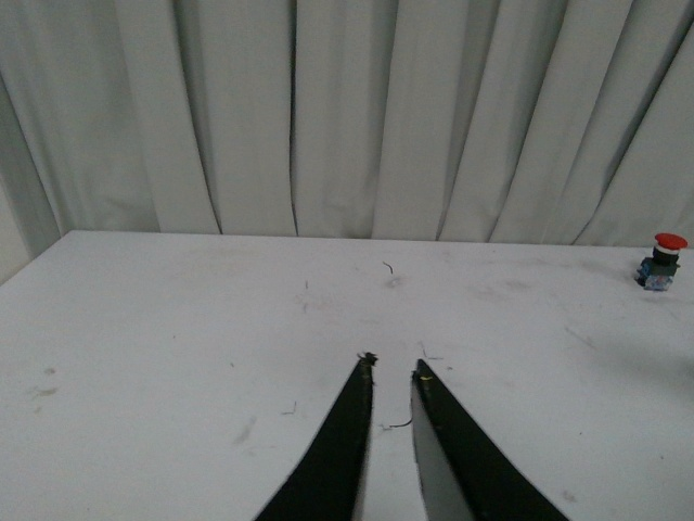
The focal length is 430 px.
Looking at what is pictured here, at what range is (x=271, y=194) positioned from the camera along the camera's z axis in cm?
64.6

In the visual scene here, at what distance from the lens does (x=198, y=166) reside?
2.013ft

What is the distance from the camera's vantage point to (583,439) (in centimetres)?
38.8

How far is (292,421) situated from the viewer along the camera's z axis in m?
0.391

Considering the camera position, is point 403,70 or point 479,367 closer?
point 479,367

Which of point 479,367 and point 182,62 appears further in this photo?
point 182,62

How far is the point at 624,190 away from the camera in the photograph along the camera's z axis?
2.092 ft

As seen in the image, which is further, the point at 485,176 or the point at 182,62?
the point at 485,176

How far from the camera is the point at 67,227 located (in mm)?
680

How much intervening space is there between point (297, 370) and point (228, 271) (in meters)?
0.217

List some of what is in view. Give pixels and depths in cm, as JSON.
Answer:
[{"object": "white table", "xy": [164, 327], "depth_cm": 49.9}]

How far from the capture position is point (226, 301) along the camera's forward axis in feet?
1.790

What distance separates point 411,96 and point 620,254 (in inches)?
17.13

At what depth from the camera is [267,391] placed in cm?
42.1

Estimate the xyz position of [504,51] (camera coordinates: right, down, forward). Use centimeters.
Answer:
(19.2, -26.2, 52.2)

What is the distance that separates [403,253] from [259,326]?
26.4 cm

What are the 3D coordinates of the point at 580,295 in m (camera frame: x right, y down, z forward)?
(0.319, 0.040, 0.588)

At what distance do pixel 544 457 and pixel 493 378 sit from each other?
94 millimetres
